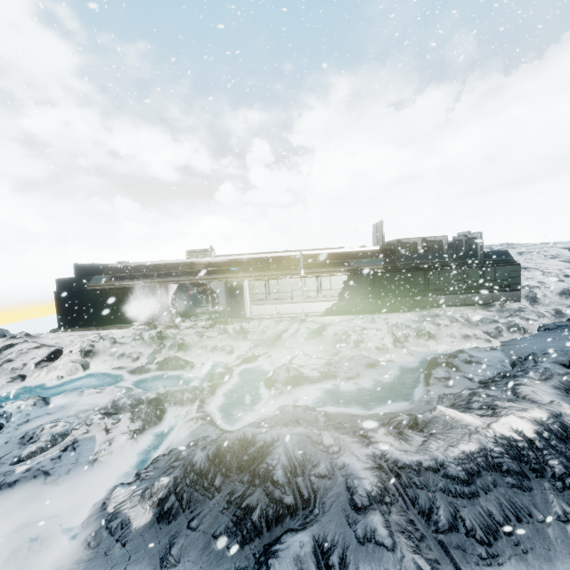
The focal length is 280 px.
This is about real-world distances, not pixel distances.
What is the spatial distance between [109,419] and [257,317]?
39.3ft

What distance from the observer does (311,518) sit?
401 centimetres

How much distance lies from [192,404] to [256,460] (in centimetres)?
558

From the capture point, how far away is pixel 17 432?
8.80 m

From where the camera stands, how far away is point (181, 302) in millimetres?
29562

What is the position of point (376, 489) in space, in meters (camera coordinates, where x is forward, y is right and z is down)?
(4.12, 1.32, 2.95)

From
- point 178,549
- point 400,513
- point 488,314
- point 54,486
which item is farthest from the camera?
point 488,314

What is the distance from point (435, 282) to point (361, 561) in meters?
18.5

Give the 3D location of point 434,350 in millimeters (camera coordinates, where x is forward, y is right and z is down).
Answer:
(14039, 7349, 3225)

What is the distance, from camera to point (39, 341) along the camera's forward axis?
17.6 m

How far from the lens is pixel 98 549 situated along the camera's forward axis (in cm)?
485

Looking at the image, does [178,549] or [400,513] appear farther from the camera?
[178,549]

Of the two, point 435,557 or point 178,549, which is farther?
point 178,549

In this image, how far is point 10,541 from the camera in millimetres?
5230

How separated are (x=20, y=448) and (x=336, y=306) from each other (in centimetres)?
1629

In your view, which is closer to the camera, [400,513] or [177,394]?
[400,513]

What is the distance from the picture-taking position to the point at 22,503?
6078mm

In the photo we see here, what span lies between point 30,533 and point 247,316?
15.2 metres

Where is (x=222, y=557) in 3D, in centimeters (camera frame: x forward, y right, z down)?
(401, -88, 384)

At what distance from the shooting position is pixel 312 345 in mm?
15031

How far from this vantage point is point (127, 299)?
2047 centimetres

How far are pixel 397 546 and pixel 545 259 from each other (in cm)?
4124

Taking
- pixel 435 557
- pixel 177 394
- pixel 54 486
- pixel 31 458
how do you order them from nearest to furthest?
pixel 435 557 → pixel 54 486 → pixel 31 458 → pixel 177 394
